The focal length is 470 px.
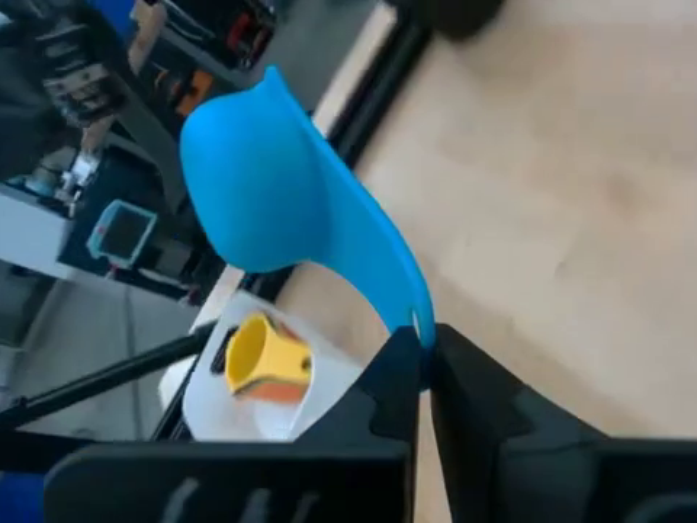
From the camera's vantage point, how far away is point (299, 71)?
3.168 meters

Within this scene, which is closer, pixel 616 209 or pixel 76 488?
pixel 76 488

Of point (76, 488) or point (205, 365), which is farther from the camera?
point (205, 365)

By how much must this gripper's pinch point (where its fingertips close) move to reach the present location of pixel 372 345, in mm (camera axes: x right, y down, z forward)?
(6, 54, 306)

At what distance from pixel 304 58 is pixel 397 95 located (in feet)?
9.675

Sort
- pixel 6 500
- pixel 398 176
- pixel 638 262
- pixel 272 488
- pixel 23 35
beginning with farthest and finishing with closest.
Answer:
pixel 6 500 > pixel 398 176 > pixel 23 35 > pixel 638 262 > pixel 272 488

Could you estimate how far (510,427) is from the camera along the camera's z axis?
0.195ft

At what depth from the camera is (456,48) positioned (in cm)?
47.8

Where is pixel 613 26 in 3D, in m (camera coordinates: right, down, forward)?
(0.194, -0.172, 0.334)

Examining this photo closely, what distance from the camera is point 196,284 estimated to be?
268.6 centimetres

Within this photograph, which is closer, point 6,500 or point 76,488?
point 76,488

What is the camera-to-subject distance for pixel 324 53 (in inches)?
116.38

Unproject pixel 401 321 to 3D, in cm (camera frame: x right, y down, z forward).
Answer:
(1.3, 1.5, 11.8)

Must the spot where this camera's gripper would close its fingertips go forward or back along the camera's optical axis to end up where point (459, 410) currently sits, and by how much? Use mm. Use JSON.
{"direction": "back", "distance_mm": 37}

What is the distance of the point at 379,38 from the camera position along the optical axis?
58.6cm

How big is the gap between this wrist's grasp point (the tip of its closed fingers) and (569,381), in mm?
202

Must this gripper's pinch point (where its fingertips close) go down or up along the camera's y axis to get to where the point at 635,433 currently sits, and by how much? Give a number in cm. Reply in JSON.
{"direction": "down", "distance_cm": 6.9}

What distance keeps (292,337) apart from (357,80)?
33.9 cm

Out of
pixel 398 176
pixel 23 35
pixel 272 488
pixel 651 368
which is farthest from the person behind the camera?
pixel 398 176

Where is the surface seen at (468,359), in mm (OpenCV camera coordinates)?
(22, 18, 83)

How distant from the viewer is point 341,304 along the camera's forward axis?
0.472 meters

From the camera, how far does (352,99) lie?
57.5 cm

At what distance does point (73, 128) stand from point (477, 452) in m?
0.354

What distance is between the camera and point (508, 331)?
311 millimetres

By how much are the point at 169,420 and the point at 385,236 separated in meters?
0.626

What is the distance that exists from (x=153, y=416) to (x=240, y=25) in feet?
10.105

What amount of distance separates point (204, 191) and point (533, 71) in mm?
338
